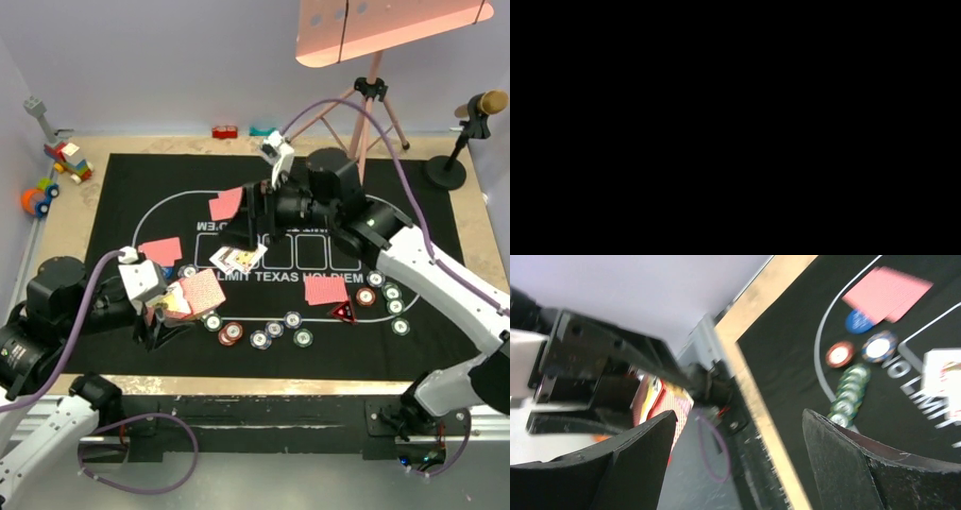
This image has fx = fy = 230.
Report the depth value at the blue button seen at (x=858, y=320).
38.8 cm
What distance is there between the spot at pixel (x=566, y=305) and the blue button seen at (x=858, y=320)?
67.0 cm
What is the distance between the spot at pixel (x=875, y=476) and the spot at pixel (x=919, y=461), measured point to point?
1.7 cm
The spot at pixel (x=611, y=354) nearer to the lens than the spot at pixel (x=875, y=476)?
no
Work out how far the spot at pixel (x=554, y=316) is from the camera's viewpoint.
25.4 cm
